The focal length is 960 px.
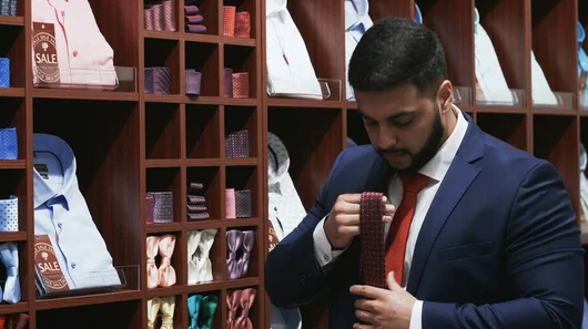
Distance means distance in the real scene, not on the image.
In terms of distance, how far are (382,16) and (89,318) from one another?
68.3 inches

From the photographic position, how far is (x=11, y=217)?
112 inches

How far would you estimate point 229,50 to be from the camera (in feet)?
11.4

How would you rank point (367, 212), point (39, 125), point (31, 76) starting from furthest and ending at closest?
point (39, 125)
point (31, 76)
point (367, 212)

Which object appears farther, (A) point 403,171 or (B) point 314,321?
(B) point 314,321

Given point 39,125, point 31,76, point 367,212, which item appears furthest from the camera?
point 39,125

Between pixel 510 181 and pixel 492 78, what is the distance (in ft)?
8.01

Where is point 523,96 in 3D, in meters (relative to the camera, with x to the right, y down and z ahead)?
(1.04, -0.31, 4.38)

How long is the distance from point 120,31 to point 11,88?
48cm

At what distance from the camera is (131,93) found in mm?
3076

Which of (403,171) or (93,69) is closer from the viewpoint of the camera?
(403,171)

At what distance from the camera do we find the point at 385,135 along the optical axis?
1.96m

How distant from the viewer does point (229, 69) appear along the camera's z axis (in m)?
3.38

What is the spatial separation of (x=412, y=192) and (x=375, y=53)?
35 cm

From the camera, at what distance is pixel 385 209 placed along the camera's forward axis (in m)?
1.95

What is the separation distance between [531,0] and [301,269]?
10.4 feet

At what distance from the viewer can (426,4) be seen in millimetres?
4375

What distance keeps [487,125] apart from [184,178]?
1821mm

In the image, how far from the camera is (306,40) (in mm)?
3817

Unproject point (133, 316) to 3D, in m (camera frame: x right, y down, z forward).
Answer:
(-0.53, 0.50, 3.13)

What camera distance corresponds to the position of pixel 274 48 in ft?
11.7

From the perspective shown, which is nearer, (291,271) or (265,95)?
(291,271)

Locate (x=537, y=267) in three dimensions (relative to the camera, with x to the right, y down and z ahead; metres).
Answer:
(0.48, 0.20, 1.90)
